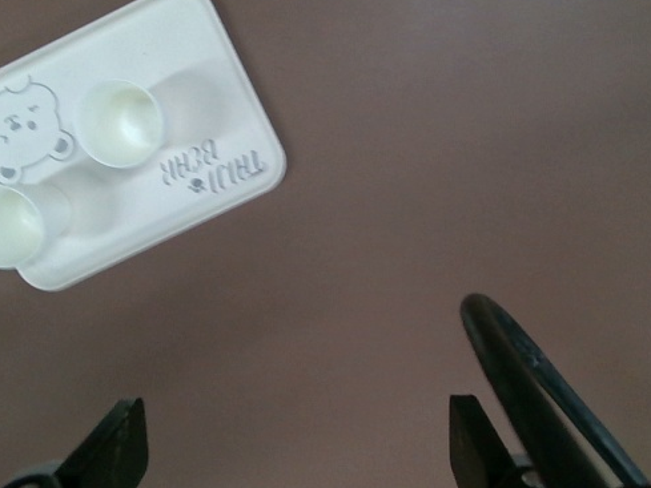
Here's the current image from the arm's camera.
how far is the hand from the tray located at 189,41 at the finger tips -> ~43.2 cm.
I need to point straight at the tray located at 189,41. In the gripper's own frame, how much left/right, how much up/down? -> Left by 12.4 cm / up by 19.1 cm.
